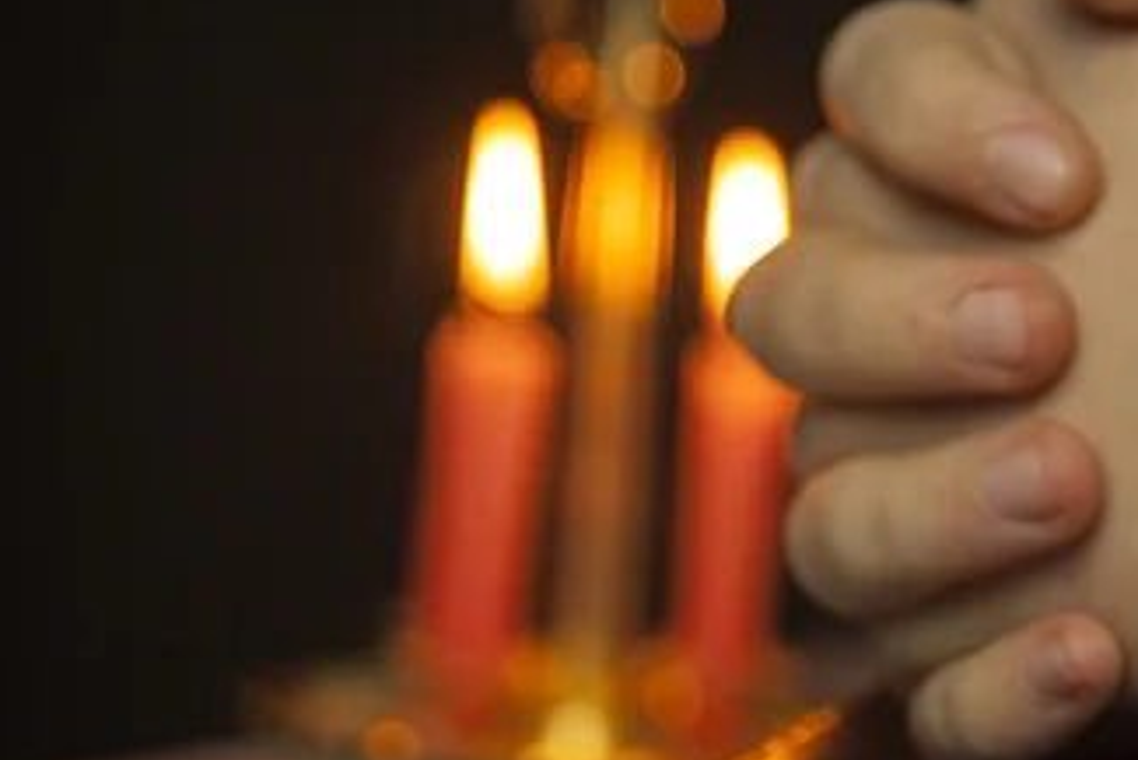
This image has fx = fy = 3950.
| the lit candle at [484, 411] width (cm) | 2.4 |
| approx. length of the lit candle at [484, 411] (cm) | 11.3 |
